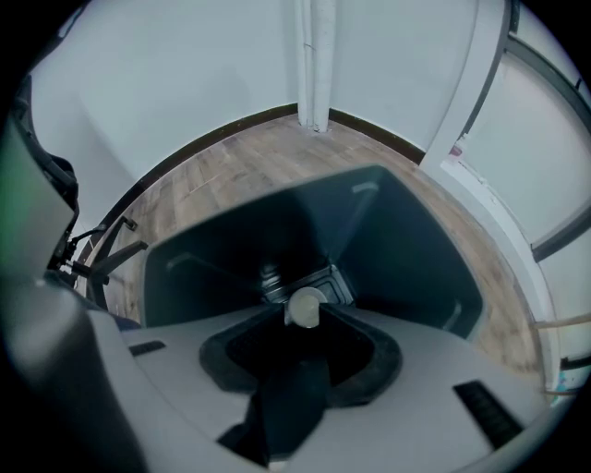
From the viewpoint, the spot at (343, 118) is farther than the spot at (347, 204) by approximately 60.2 cm.
Taking depth into account, the spot at (290, 201) and the spot at (366, 127) are 94.9 cm apart.
Relative to the camera, the spot at (366, 127) sits at a depth of 68.6 cm.
